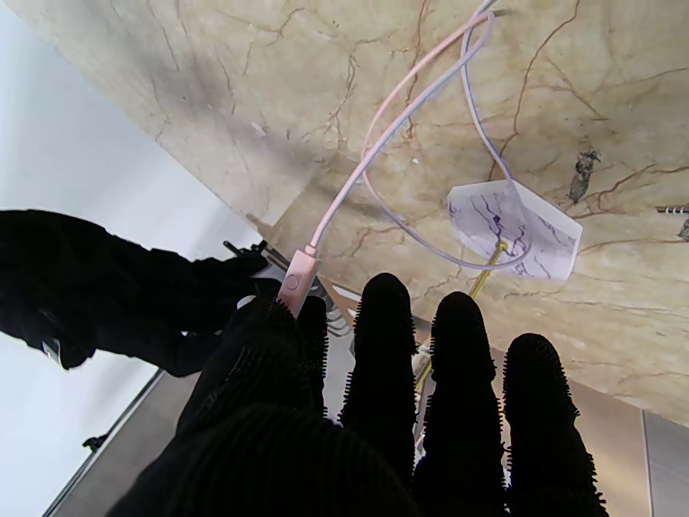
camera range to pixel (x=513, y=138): 208mm
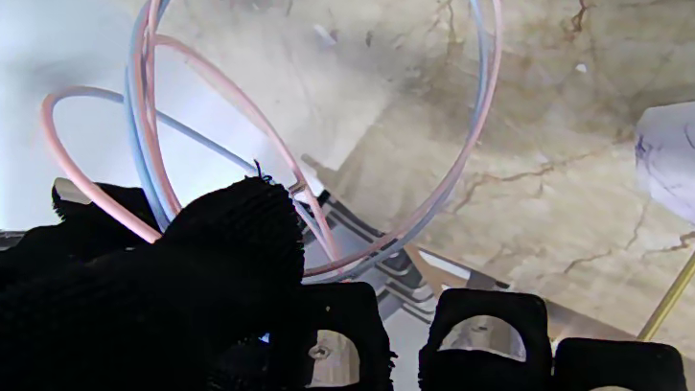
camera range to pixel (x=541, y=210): 397mm
